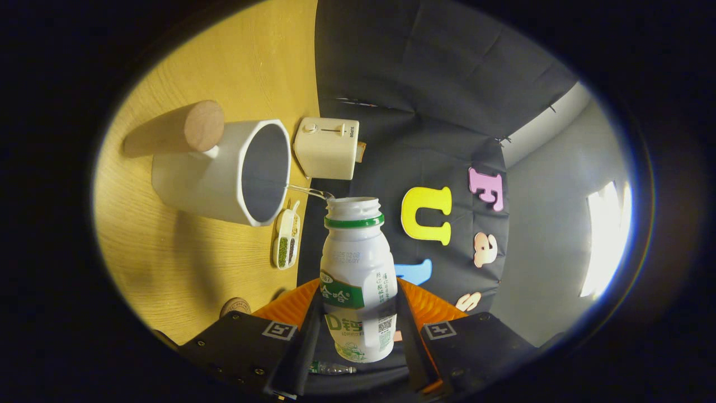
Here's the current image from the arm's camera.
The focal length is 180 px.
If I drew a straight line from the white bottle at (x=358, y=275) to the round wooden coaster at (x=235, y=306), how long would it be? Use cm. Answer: approx. 22.6 centimetres
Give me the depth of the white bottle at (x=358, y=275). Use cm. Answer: approx. 9.9 centimetres
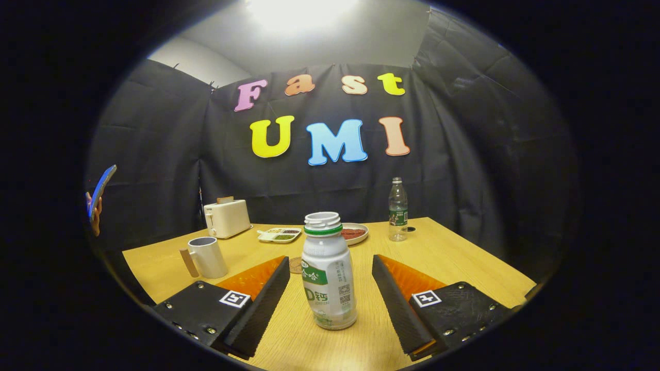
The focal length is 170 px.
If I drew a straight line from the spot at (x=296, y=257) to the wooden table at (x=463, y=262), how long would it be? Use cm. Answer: approx. 42.6 centimetres
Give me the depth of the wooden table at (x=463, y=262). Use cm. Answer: approx. 27.6 centimetres
